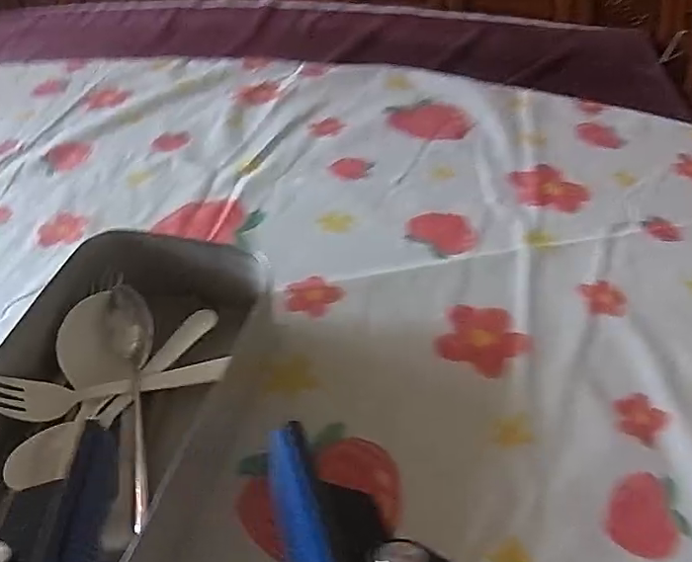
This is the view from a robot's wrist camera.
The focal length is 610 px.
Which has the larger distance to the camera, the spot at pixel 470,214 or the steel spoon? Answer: spot at pixel 470,214
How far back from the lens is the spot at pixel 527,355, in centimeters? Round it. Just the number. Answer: 35
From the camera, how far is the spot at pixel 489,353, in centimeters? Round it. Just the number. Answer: 35
